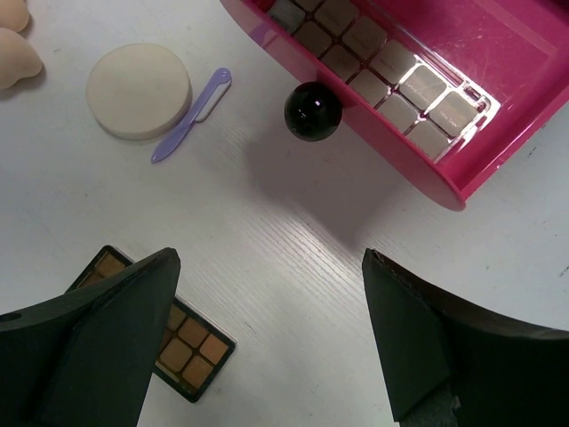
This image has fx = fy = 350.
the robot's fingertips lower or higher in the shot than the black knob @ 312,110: Lower.
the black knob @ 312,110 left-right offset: Right 2.0 centimetres.
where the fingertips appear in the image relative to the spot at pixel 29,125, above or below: Below.
